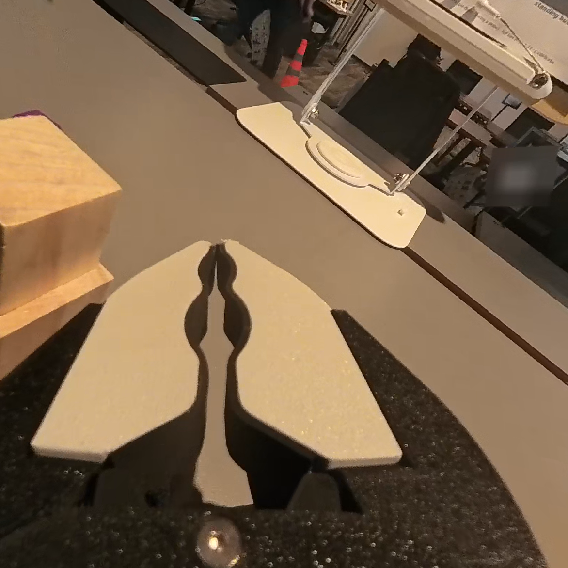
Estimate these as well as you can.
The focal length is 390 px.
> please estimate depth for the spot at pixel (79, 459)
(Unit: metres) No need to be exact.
It's about 0.06 metres away.
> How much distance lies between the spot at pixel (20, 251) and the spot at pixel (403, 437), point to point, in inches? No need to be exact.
I'd say 4 inches.
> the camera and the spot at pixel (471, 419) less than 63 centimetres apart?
Yes
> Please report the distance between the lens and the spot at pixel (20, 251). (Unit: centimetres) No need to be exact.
9 centimetres from the camera.
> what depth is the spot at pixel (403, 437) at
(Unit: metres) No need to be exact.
It's 0.07 metres away.
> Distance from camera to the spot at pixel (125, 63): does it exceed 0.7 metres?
No
